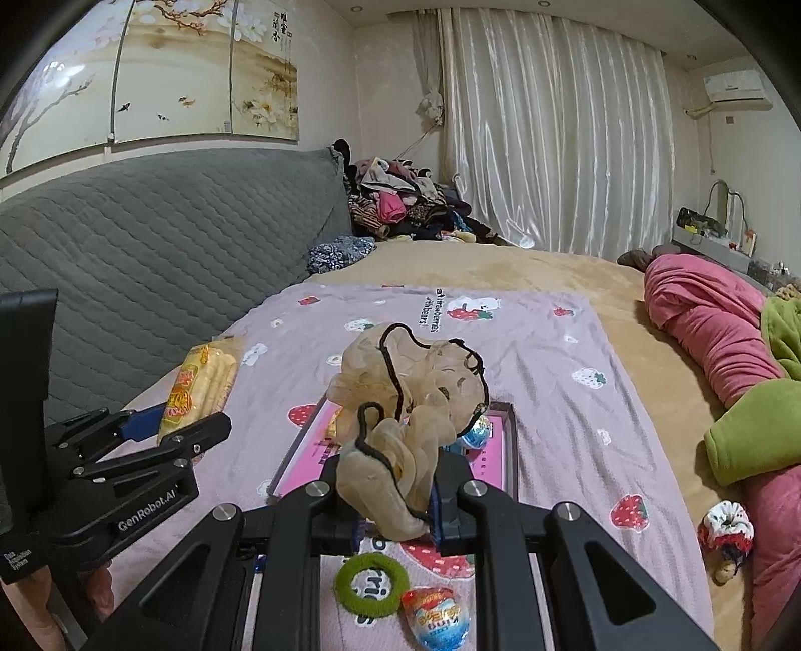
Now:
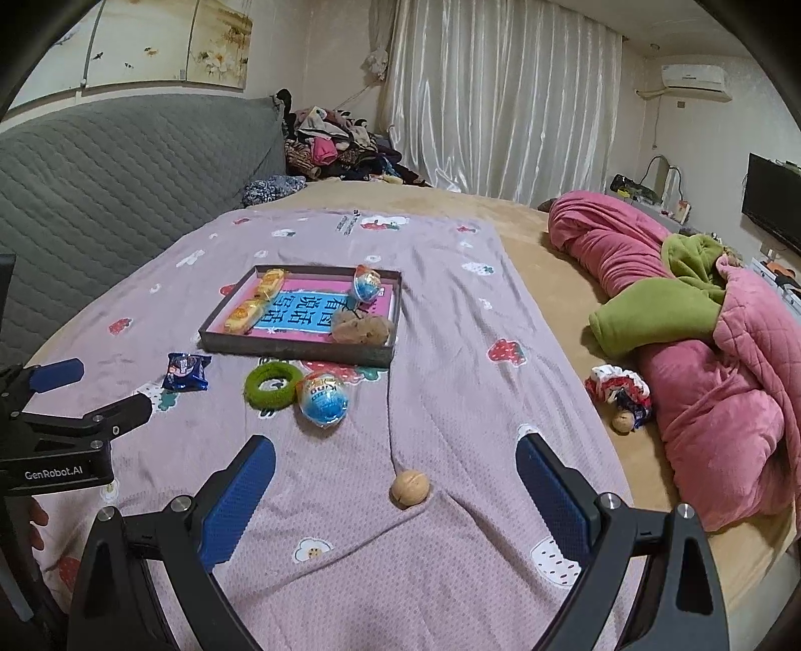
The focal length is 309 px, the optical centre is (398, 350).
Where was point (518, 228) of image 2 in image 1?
[610, 298]
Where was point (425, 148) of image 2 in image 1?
[494, 197]
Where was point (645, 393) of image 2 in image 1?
[749, 539]
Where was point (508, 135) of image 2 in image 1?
[575, 177]
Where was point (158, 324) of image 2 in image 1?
[216, 458]
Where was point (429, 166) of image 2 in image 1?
[499, 217]
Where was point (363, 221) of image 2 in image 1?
[450, 305]
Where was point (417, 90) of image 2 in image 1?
[477, 134]
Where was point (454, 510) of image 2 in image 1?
out of view
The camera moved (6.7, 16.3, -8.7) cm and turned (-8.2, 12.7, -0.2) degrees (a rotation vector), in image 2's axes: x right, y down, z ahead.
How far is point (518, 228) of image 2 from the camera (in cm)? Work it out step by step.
In image 1: (610, 298)
Lens distortion: too large to triangulate
Estimated depth ≈ 106.4 cm
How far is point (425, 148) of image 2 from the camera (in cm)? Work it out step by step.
In image 1: (494, 197)
Lens distortion: too large to triangulate
Estimated depth ≈ 215.7 cm
